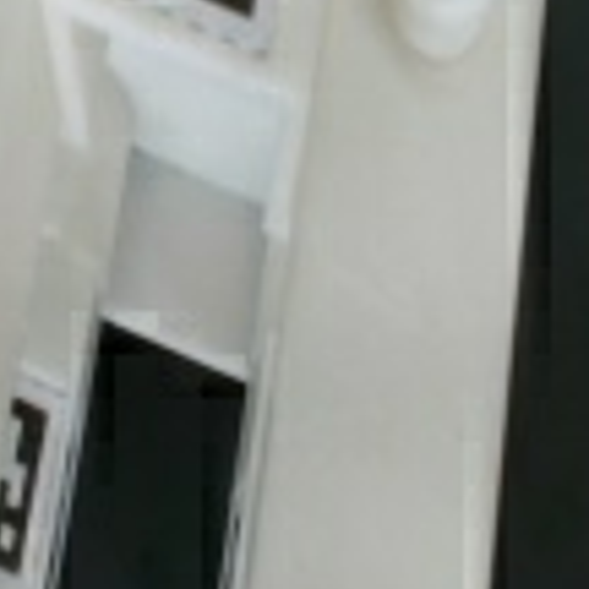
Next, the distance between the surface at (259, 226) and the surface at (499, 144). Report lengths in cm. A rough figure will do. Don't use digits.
Ten centimetres.
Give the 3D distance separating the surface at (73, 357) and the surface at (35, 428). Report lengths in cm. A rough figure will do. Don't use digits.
One centimetre.
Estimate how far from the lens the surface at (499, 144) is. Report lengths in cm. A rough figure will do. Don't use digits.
Thirteen centimetres.
